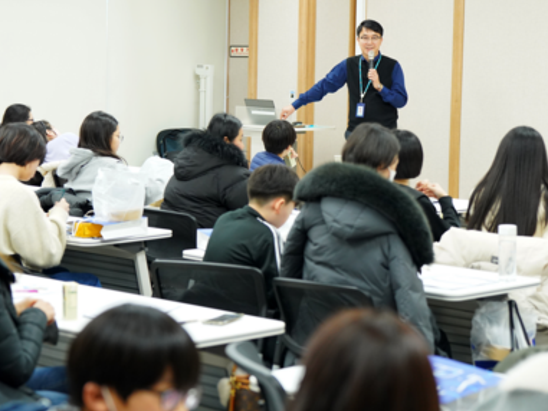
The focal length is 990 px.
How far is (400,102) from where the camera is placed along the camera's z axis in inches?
307

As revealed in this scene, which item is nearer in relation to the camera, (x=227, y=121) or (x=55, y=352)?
(x=55, y=352)

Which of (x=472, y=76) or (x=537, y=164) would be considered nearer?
(x=537, y=164)

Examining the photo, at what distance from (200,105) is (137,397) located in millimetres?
8683

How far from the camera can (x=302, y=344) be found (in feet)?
11.5

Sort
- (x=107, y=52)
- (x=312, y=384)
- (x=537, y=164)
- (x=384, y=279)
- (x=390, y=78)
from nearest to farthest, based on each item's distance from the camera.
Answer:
(x=312, y=384) → (x=384, y=279) → (x=537, y=164) → (x=390, y=78) → (x=107, y=52)

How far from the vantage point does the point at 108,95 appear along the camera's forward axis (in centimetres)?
960

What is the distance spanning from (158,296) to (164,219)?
91 centimetres

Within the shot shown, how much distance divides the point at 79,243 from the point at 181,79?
18.4 ft

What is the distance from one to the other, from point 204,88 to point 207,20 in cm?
71

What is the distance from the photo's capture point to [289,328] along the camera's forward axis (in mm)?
3541

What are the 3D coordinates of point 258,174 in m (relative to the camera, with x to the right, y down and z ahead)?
(-0.06, -0.12, 3.88)

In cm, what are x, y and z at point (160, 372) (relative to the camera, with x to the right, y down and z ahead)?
(-20, 29, 172)

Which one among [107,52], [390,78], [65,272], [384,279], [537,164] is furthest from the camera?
[107,52]

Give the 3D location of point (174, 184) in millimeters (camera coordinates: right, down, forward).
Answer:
(-548, -116, 5468)

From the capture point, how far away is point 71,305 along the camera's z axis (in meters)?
3.28

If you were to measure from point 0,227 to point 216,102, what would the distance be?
618 centimetres

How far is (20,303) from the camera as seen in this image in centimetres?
303

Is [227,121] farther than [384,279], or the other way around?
[227,121]

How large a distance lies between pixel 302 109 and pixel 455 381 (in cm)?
703

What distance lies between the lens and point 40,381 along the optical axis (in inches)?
121

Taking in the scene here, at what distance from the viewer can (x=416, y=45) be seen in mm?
9216

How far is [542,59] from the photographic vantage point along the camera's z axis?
8.45 meters
